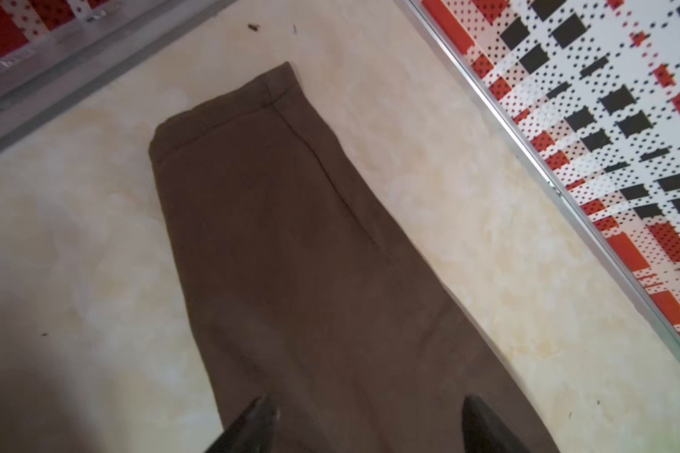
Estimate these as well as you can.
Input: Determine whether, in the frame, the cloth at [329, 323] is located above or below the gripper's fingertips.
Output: above
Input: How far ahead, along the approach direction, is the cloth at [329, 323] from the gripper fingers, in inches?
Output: 3.3in
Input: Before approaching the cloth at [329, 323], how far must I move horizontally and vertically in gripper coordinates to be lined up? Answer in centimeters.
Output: left: 2.4cm and down: 3.6cm
